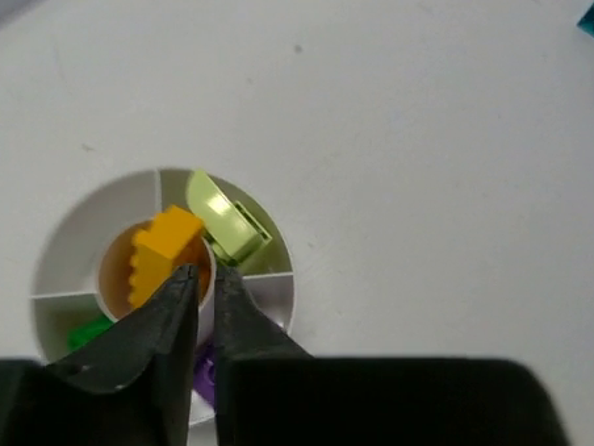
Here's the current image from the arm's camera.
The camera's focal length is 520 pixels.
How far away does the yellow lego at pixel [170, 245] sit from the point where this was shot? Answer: 0.244 meters
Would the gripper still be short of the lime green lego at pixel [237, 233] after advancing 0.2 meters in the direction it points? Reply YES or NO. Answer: NO
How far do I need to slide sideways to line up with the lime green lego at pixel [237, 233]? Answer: right: 0.011 meters
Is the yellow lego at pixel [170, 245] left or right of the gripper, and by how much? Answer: left: 0.021 meters
